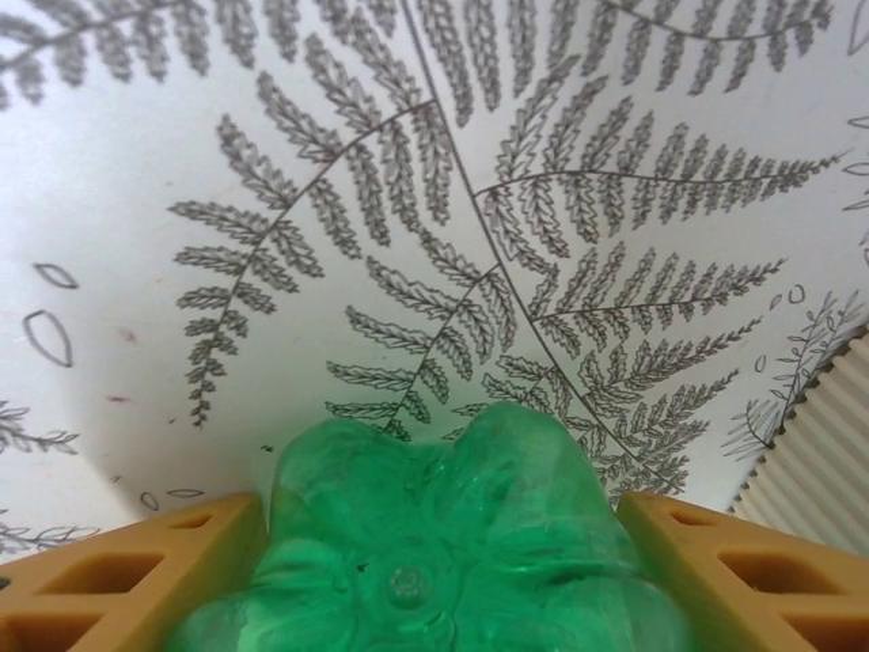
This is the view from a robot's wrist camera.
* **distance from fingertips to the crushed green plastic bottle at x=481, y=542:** 2.5 centimetres
